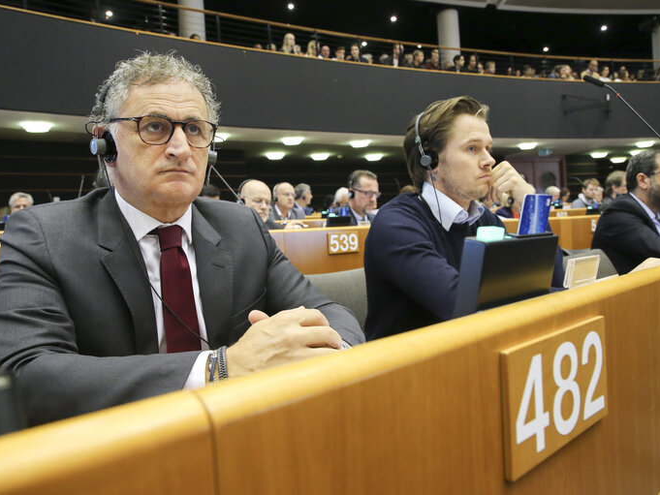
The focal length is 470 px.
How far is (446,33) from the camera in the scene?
11601 mm

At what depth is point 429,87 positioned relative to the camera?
927cm

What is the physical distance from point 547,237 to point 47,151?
9773 mm

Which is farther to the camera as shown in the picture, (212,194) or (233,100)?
(233,100)

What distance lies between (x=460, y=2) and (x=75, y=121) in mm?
9142

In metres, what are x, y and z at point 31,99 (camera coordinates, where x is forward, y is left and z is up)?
(5.81, 3.69, 1.83)

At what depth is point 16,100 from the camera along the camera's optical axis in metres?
5.71

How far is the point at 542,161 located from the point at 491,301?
47.4 feet

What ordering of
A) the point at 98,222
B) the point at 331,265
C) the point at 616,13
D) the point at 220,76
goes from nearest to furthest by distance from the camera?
the point at 98,222
the point at 331,265
the point at 220,76
the point at 616,13

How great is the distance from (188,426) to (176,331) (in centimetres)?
78

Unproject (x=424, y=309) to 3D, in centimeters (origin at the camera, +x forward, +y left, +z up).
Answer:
(144, -28, -19)

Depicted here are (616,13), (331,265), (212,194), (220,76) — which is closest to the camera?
(331,265)

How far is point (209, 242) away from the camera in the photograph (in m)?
1.19

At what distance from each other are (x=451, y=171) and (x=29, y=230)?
47.9 inches

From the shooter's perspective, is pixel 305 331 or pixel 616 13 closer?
pixel 305 331

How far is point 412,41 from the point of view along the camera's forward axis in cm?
1356

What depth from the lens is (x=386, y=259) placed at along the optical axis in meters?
1.42

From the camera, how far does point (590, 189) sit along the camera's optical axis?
7.96 metres

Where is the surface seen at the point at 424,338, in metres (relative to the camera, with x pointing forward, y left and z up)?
(0.47, -0.09, -0.09)

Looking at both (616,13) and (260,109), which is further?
(616,13)

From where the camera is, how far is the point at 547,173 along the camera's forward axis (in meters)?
12.9

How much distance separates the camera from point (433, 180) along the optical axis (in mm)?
1632

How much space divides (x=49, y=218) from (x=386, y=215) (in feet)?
3.01
